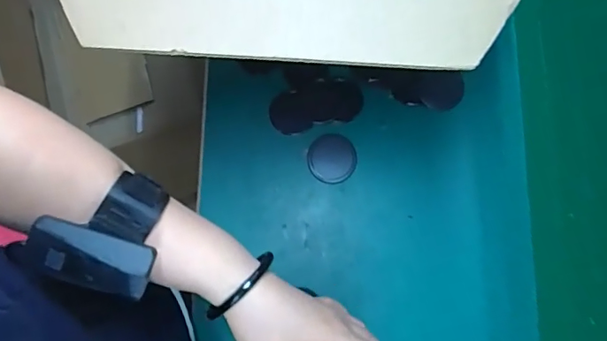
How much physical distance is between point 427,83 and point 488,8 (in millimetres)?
210

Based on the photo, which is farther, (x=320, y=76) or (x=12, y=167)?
(x=320, y=76)

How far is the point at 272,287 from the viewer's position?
1.112ft

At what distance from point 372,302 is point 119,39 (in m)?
0.352

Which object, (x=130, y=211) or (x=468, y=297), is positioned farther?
(x=468, y=297)

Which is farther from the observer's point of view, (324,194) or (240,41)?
(324,194)

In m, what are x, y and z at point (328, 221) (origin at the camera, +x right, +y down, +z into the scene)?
(0.026, 0.053, 0.521)

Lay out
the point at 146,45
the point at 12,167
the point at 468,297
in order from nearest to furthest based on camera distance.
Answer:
the point at 12,167, the point at 146,45, the point at 468,297

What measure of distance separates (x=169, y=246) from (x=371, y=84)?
12.33 inches

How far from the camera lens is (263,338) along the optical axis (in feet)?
1.079

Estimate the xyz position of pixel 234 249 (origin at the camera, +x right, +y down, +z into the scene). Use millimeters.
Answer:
(-48, 54, 341)

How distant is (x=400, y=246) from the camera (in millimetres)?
524

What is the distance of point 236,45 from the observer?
1.088 ft

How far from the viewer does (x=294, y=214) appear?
0.521 meters

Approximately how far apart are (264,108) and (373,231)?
176 mm

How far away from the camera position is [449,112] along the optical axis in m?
0.545

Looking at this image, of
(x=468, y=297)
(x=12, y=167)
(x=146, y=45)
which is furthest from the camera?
(x=468, y=297)

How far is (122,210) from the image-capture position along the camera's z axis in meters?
0.312

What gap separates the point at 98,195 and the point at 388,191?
12.29 inches

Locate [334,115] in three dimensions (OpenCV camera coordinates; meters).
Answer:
(0.033, -0.060, 0.543)

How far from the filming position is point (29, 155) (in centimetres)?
29.7

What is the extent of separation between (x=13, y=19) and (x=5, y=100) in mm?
1061

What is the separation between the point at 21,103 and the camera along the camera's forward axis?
0.307 m
